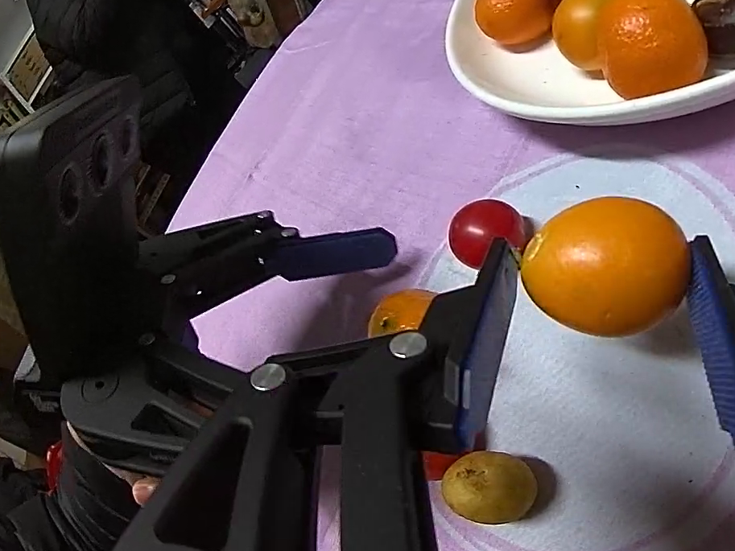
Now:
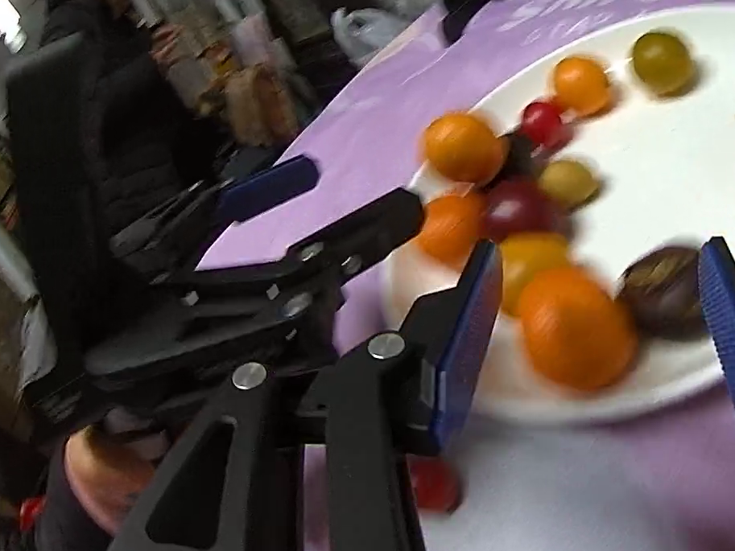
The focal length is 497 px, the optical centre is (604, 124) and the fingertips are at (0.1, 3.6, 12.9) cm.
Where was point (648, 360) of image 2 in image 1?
[717, 74]
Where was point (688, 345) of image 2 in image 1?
out of view
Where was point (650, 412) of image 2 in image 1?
[722, 105]
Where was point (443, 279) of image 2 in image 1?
[503, 54]
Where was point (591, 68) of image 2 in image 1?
out of view
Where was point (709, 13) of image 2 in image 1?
out of view
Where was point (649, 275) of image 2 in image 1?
out of view
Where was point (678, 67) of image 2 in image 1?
out of view
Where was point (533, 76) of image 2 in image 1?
out of view
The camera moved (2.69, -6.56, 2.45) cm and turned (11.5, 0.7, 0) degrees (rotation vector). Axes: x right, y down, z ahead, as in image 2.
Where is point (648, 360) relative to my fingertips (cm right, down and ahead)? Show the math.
In image 1: (717, 74)
Lens distortion: too large to triangulate
Depth ~ 16.5 cm
Right of the camera ~ 1.6 cm
Down from the camera ~ 8.6 cm
Offset = (right, down, depth) - fingertips = (1.6, 8.6, 16.5) - (0.1, 3.6, 12.9) = (1.5, 5.0, 3.6) cm
Between the fingers? no
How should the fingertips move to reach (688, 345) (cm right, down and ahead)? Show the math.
In image 1: out of view, so can't triangulate
Depth ~ 16.2 cm
Right of the camera ~ 3.0 cm
Down from the camera ~ 7.8 cm
Offset = (right, down, depth) - fingertips = (3.0, 7.8, 16.2) - (0.1, 3.6, 12.9) = (2.9, 4.2, 3.3) cm
Between the fingers? no
